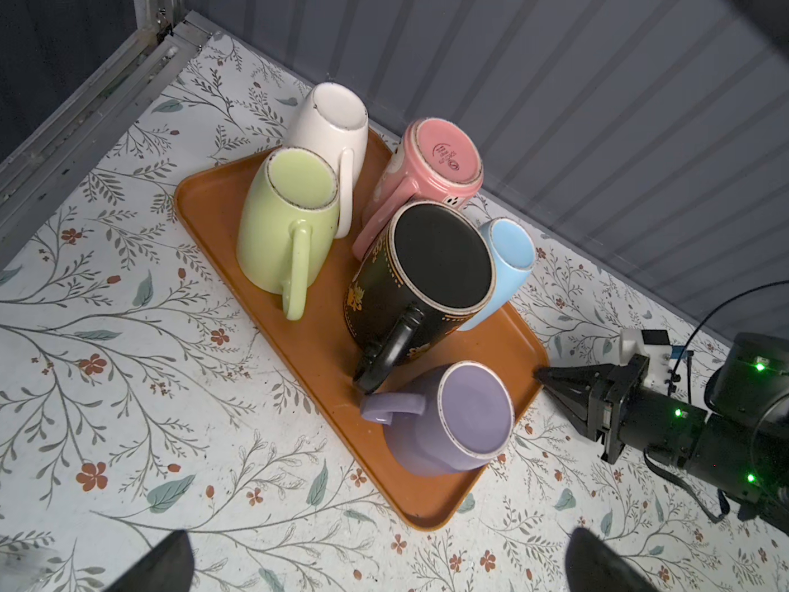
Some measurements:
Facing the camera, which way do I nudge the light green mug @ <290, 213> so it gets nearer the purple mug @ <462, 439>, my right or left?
left
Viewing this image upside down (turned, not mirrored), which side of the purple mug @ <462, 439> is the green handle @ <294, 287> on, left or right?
right
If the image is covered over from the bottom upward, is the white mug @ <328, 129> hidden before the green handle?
no
